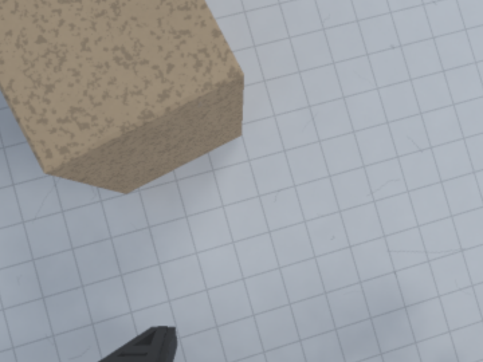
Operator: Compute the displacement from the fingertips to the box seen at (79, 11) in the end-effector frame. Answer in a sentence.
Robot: The move that takes the tool tip to the box, in its own frame, is 5.1 centimetres to the left, 9.1 centimetres up and 1.7 centimetres back.
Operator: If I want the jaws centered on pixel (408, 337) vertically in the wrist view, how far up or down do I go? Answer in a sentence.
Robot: The up/down offset of pixel (408, 337) from the tool axis, in the end effector's frame, is 1.7 centimetres down.
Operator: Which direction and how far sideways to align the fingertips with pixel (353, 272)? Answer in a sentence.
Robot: I need to move sideways to line up with pixel (353, 272), and the move is 0.8 centimetres to the right.
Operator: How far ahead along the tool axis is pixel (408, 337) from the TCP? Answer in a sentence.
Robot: In the gripper's forward direction, the gap from the tips to pixel (408, 337) measures 1.6 centimetres.
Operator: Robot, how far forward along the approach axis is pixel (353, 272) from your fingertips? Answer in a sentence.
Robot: The forward offset of pixel (353, 272) from the gripper's fingertips along the tool axis is 2.5 centimetres.
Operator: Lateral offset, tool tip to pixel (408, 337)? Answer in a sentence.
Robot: The left/right displacement of pixel (408, 337) relative to the tool tip is 2.6 centimetres to the right.
